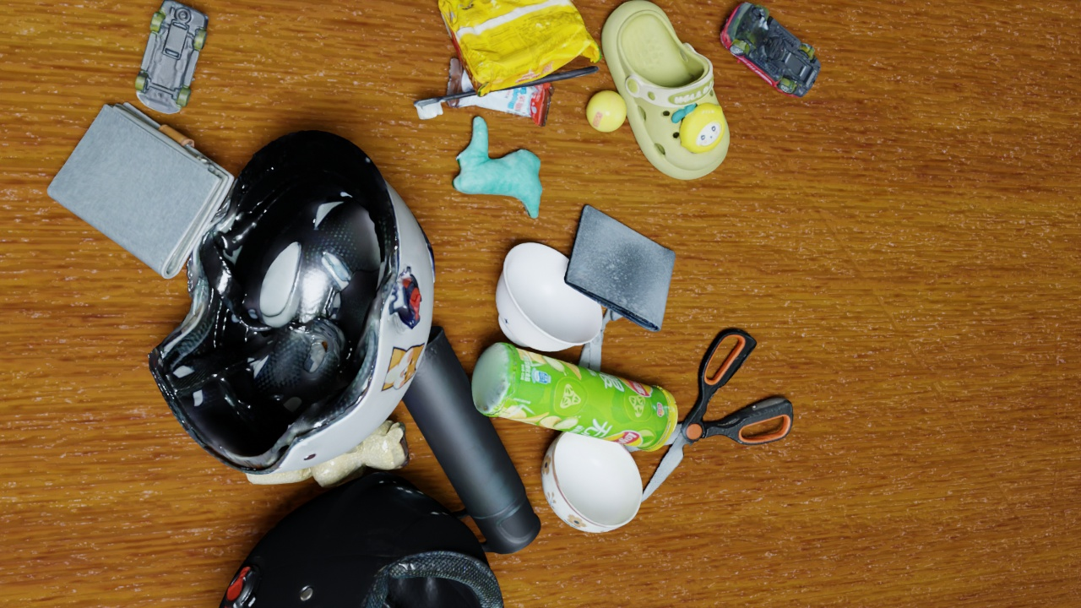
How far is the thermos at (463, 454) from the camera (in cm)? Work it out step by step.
Edges: (426, 343), (530, 543)
Physical span parallel to the image plane ≈ 22.7 cm
Span in the image = √((530 − 426)² + (543 − 343)²) = 225 px
Focal length ≈ 770 px
Depth = focal length × physical span / span in the image = 770 × 22.7 / 225 = 77.7 cm
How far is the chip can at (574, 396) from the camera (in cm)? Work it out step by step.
Edges: (472, 373), (677, 424)
Physical span parallel to the image plane ≈ 21.3 cm
Span in the image = √((677 − 472)² + (424 − 373)²) = 211 px
Depth = focal length × physical span / span in the image = 770 × 21.3 / 211 = 77.7 cm
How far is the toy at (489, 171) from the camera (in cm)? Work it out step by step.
Edges: (456, 157), (542, 187)
Physical span parallel to the image plane ≈ 8.8 cm
Span in the image = √((542 − 456)² + (187 − 157)²) = 91 px
Depth = focal length × physical span / span in the image = 770 × 8.8 / 91 = 74.5 cm
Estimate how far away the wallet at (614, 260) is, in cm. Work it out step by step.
Edges: (584, 206), (658, 330)
Physical span parallel to the image plane ≈ 14.9 cm
Span in the image = √((658 − 584)² + (330 − 206)²) = 144 px
Depth = focal length × physical span / span in the image = 770 × 14.9 / 144 = 79.7 cm
